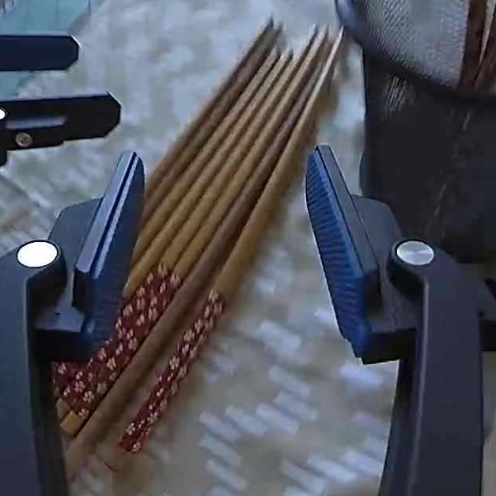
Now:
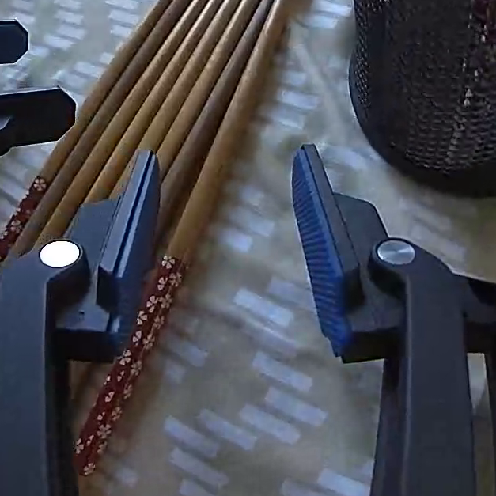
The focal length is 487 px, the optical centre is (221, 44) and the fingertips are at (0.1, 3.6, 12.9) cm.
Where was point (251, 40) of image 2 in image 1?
[287, 132]
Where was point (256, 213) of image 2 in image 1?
[280, 266]
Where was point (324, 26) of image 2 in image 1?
[345, 126]
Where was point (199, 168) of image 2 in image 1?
[241, 228]
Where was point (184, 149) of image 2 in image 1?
[230, 214]
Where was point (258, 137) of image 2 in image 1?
[287, 210]
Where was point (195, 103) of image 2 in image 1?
[241, 179]
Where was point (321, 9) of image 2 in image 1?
[344, 112]
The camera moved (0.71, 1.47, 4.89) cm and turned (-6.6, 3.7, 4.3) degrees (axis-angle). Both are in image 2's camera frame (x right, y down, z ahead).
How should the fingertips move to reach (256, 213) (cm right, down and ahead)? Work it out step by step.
In image 1: (280, 266)
Lens distortion: too large to triangulate
Depth ~ 13.2 cm
Right of the camera ~ 1.0 cm
Down from the camera ~ 4.8 cm
Offset = (right, down, depth) - fingertips = (1.0, 4.8, 13.2) - (0.1, 3.6, 12.9) = (0.9, 1.2, 0.3) cm
Would closing now pinch that exact spot? maybe
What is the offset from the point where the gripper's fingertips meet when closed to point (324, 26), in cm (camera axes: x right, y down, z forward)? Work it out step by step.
In image 1: (345, 126)
Lens distortion: too large to triangulate
Depth ~ 16.9 cm
Right of the camera = (x - centre x) * depth / focal length = (324 - 221) * 16.9 / 487 = 3.6 cm
Down from the camera = (y - centre y) * depth / focal length = (26 - 44) * 16.9 / 487 = -0.6 cm
Offset = (right, down, depth) - fingertips = (3.6, -0.6, 16.9) - (0.1, 3.6, 12.9) = (3.5, -4.2, 4.0) cm
Would closing now pinch that exact spot? no
